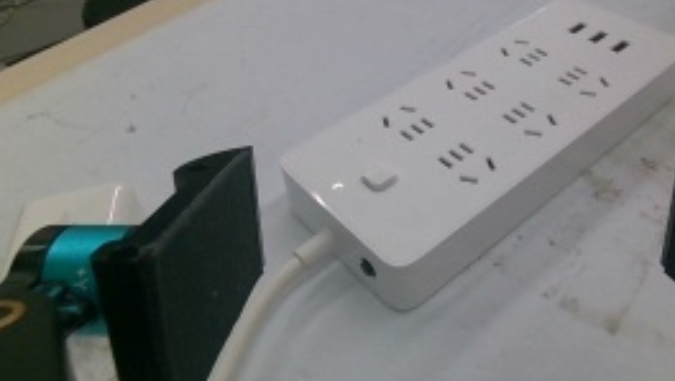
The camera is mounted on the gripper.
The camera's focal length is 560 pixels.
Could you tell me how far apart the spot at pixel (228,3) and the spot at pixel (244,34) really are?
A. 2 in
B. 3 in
A. 2 in

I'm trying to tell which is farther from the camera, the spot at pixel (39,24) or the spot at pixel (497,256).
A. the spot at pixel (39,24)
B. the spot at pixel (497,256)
A. the spot at pixel (39,24)

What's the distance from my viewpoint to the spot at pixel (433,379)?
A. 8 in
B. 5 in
A. 8 in

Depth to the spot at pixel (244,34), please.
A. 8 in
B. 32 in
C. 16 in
C. 16 in

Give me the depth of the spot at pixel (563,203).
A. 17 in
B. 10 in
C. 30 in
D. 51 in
B. 10 in

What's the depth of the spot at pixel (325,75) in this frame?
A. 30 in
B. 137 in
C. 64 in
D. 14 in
D. 14 in

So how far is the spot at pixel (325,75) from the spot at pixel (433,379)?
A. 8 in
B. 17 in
A. 8 in

